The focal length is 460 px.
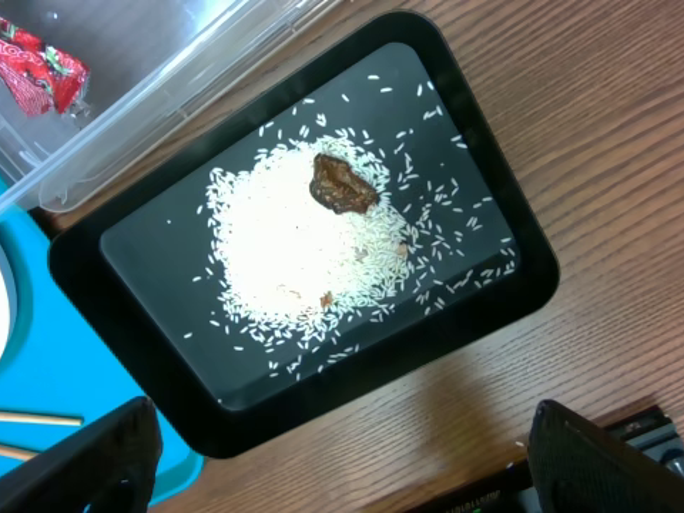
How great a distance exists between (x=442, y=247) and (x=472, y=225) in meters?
0.023

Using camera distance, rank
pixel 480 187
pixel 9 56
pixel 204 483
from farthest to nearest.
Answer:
1. pixel 204 483
2. pixel 480 187
3. pixel 9 56

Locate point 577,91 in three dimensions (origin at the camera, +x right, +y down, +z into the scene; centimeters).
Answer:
(14.0, -9.7, 27.1)

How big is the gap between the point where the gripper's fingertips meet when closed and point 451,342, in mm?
213

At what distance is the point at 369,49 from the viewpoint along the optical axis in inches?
10.60

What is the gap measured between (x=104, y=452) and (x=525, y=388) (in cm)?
31.8

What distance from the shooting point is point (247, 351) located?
339mm

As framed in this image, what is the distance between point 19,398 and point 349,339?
0.891 feet

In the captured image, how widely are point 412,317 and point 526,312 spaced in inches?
3.01

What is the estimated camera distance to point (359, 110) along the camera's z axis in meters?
0.281

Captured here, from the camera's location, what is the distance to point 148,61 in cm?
28.2

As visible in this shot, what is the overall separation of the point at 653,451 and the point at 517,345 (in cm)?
12.2

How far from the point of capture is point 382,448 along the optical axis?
36.0 cm

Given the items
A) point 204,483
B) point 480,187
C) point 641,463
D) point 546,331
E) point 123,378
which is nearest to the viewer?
point 641,463

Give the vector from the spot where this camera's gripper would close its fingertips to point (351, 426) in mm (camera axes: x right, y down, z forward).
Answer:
(7, 97, 261)

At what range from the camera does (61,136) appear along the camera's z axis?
29.5cm

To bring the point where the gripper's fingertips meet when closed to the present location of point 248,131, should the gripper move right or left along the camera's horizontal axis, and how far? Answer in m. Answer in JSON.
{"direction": "left", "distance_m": 0.058}

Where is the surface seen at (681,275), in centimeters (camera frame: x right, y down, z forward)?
(22.3, 1.3, 30.0)

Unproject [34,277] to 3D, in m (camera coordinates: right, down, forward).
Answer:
(-0.222, 0.015, 0.333)

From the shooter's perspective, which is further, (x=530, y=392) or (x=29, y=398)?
(x=29, y=398)

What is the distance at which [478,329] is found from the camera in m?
0.291

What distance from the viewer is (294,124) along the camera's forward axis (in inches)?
11.28

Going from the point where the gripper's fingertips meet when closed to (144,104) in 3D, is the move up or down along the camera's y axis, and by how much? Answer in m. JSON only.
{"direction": "up", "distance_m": 0.102}

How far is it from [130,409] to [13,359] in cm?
35.0

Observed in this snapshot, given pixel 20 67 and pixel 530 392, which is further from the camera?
pixel 530 392

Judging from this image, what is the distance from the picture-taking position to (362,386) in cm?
31.1

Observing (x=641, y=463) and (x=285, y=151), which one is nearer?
(x=641, y=463)
